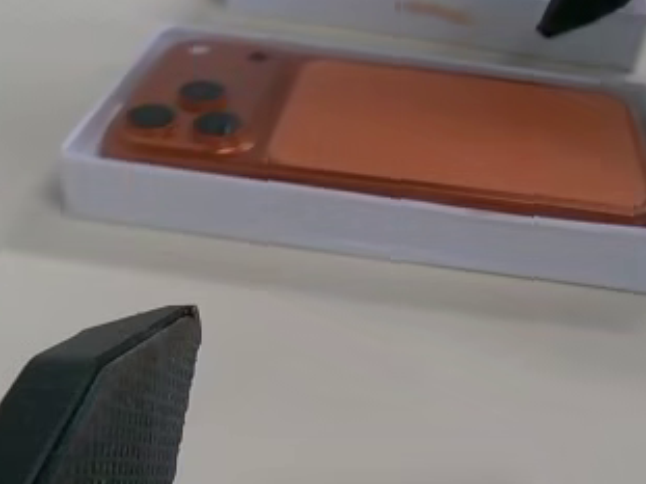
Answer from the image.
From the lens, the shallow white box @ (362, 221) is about 0.223 metres away.
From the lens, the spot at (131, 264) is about 0.225 metres away.
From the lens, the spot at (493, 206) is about 0.218 metres away.
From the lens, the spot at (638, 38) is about 0.329 metres away.
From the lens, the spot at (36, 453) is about 0.066 metres away.
